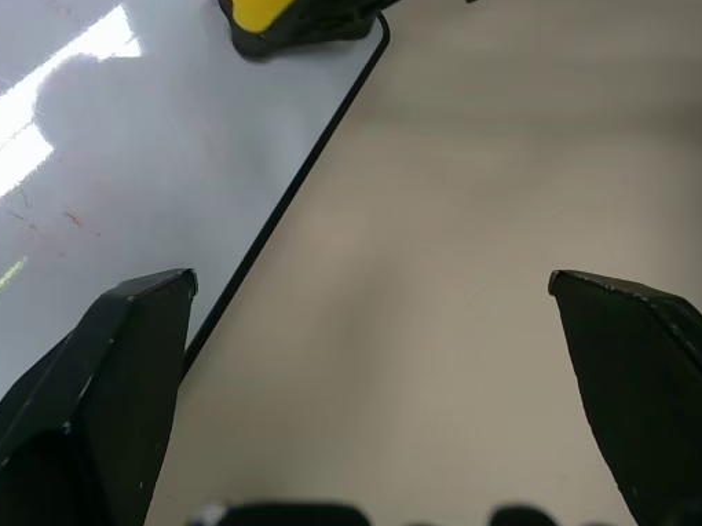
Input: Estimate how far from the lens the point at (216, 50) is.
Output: 0.209 meters.
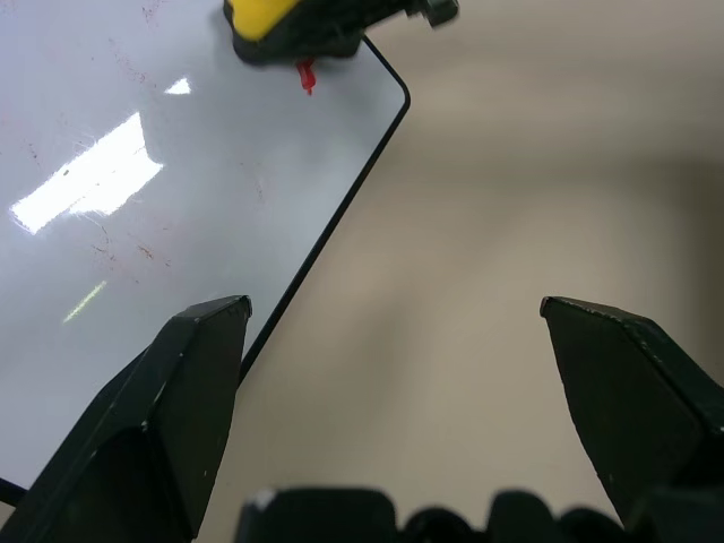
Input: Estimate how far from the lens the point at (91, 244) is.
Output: 0.154 meters.
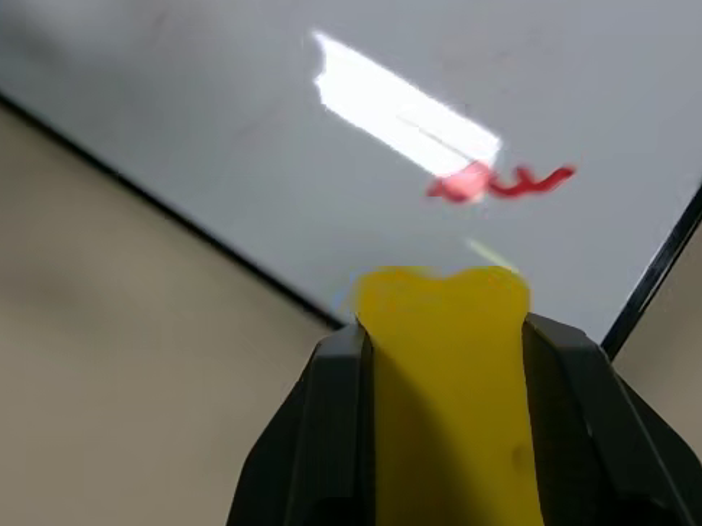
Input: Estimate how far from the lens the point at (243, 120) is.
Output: 0.197 meters.
